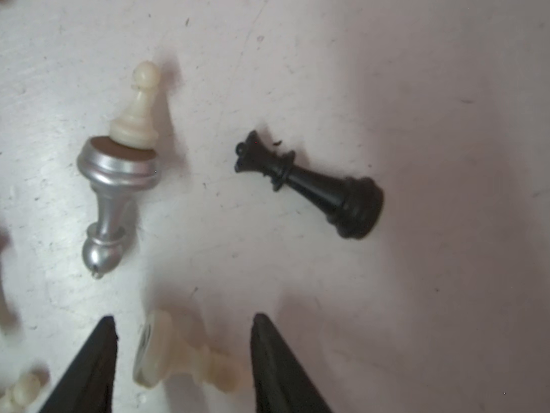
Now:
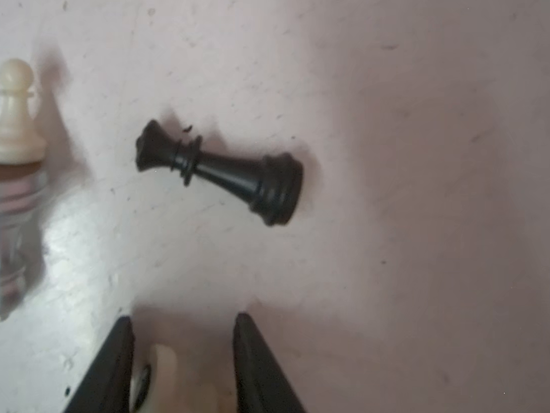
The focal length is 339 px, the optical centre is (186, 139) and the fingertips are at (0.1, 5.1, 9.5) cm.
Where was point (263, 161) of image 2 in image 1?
[347, 182]
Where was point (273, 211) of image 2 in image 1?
[353, 226]
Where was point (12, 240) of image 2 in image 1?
[123, 211]
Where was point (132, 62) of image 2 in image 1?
[237, 78]
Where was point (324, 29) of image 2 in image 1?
[410, 77]
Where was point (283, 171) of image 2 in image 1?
[367, 193]
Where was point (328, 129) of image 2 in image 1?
[401, 163]
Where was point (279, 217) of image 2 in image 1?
[356, 232]
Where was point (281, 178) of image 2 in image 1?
[364, 198]
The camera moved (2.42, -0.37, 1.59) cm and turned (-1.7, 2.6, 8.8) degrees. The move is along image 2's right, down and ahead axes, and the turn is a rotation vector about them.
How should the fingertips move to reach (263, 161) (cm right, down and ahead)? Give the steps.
Same point in image 1: (347, 182)
Lens distortion: small
With the camera's turn undone = (347, 182) rotated by (1.7, -2.6, -8.8) degrees = (332, 148)
Disparity in x = 332 - 263 = 69 px
Pixels from centre = 332 - 186 = 146 px
Depth = (focal length · move right - pixels from centre · move ahead) / disparity = (339 · 2.42 - 146 · 1.59) / 69 = (820.38 - 232.14) / 69 = 588.24 / 69 = 8.5 cm
Right of the camera = (x - centre x) · depth / focal length = (263 - 186) · 8.5 / 339 = 1.9 cm
Down from the camera = (y - centre y) · depth / focal length = (161 - 139) · 8.5 / 339 = 0.6 cm
Offset = (right, down, depth) - fingertips = (1.9, 0.6, 8.5) - (0.1, 5.1, 9.5) = (1.8, -4.5, -1.0) cm
Would the fingertips close on that exact spot? no
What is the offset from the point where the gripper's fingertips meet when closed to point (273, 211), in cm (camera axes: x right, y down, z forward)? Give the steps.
Same point in image 1: (353, 226)
Lens distortion: small
With the camera's turn undone = (353, 226) rotated by (1.7, -2.6, -8.8) degrees = (344, 189)
Disparity in x = 344 - 273 = 71 px
Pixels from centre = 344 - 186 = 158 px
Depth = (focal length · move right - pixels from centre · move ahead) / disparity = (339 · 2.42 - 158 · 1.59) / 71 = (820.38 - 251.22) / 71 = 569.16 / 71 = 8.0 cm
Right of the camera = (x - centre x) · depth / focal length = (273 - 186) · 8.0 / 339 = 2.1 cm
Down from the camera = (y - centre y) · depth / focal length = (211 - 139) · 8.0 / 339 = 1.7 cm
Offset = (right, down, depth) - fingertips = (2.1, 1.7, 8.0) - (0.1, 5.1, 9.5) = (2.0, -3.4, -1.5) cm
Would the fingertips close on that exact spot? no
